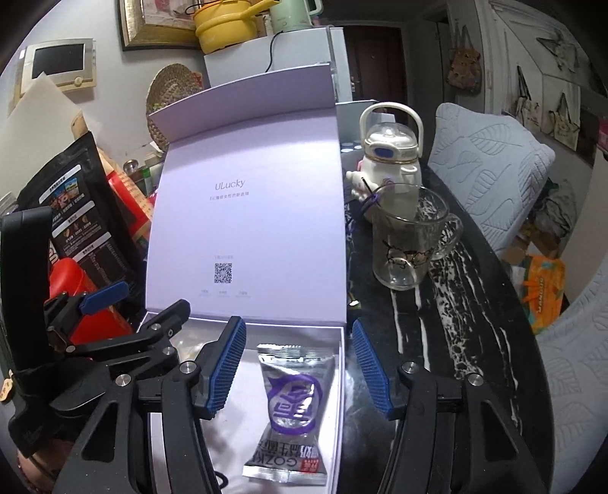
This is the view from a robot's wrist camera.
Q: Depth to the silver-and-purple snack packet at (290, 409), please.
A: 15.5 cm
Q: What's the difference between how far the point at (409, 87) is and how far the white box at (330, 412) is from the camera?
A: 227.6 cm
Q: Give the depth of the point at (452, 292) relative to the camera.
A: 25.5 cm
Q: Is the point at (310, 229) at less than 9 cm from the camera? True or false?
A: false
